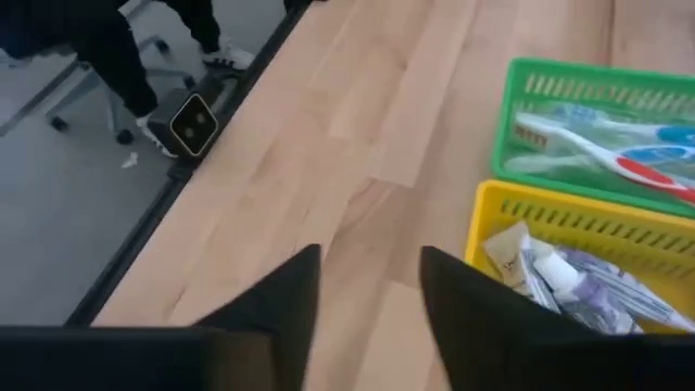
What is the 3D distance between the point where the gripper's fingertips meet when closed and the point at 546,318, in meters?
0.053

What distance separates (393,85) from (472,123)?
8.8 centimetres

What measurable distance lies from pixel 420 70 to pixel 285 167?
171mm

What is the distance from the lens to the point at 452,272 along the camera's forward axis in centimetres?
8.4

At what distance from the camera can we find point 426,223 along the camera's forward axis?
0.269 meters

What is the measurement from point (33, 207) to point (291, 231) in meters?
1.390

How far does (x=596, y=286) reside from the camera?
0.198 m

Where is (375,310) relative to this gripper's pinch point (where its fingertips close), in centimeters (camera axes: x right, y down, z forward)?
(1.1, 5.8, 13.2)

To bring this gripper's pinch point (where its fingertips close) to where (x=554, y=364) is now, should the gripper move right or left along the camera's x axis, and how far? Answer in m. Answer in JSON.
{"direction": "right", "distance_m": 0.019}

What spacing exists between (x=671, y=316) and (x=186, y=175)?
0.359 metres

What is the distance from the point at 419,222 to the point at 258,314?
22.0cm

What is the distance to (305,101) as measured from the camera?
352mm

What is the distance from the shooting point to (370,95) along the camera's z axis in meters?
0.346

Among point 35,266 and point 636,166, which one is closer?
point 636,166

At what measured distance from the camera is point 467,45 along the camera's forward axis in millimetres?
365

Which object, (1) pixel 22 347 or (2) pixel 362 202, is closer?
(1) pixel 22 347

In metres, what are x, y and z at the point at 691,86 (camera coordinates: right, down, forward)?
(0.236, -0.077, 0.238)

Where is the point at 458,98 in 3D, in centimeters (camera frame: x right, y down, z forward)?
(10.8, -9.5, 32.9)

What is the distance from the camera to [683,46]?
327 millimetres

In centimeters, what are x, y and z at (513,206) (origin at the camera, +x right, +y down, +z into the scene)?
(10.7, 0.5, 22.2)

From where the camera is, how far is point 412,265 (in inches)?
9.99

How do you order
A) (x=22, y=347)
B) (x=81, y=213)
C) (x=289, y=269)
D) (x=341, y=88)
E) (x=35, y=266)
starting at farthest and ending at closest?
(x=81, y=213)
(x=35, y=266)
(x=341, y=88)
(x=289, y=269)
(x=22, y=347)

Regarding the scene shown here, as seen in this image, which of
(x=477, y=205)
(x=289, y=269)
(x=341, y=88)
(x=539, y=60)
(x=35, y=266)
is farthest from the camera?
(x=35, y=266)

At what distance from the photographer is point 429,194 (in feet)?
0.922

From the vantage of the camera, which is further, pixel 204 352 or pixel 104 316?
pixel 104 316

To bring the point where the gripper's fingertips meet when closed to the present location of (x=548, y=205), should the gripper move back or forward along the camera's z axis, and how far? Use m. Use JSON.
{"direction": "forward", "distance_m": 0.102}

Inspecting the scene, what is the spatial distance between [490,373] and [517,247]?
0.174 m
